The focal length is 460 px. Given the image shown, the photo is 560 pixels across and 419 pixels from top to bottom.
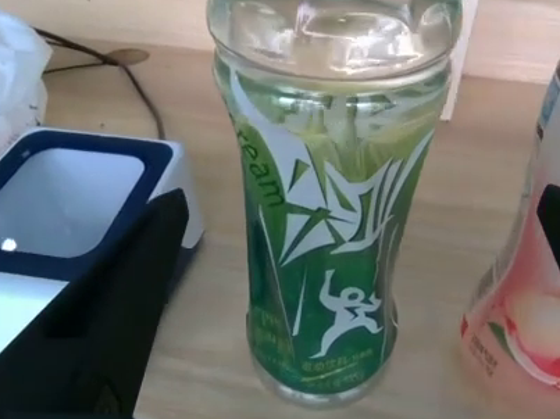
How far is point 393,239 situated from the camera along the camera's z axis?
15.4cm

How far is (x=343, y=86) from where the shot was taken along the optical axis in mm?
103

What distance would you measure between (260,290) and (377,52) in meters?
0.104

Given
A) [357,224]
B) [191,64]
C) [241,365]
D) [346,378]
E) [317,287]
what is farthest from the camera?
[191,64]

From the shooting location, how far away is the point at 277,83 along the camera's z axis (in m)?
0.106

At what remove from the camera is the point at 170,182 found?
24.2 centimetres

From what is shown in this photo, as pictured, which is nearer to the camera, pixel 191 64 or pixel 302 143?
pixel 302 143

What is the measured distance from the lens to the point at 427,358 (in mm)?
223

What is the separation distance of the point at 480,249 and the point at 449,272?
0.031 meters

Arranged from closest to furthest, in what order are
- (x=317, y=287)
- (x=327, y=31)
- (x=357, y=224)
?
(x=327, y=31)
(x=357, y=224)
(x=317, y=287)

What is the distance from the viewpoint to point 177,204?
118mm

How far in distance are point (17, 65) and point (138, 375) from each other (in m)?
0.334

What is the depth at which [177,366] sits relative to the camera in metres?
0.230

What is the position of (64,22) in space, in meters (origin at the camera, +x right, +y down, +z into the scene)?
(-0.243, -0.213, 0.555)

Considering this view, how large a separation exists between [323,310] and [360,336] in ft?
0.084

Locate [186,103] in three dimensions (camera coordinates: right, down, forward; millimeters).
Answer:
(-84, -98, 434)

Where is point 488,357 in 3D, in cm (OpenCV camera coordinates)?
(9.0, 6.4, 18.6)

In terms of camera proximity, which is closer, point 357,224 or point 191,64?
point 357,224

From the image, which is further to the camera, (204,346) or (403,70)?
(204,346)

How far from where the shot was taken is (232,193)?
1.079ft

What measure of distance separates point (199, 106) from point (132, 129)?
6.3 cm

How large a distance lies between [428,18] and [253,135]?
50mm

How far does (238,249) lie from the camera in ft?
0.944
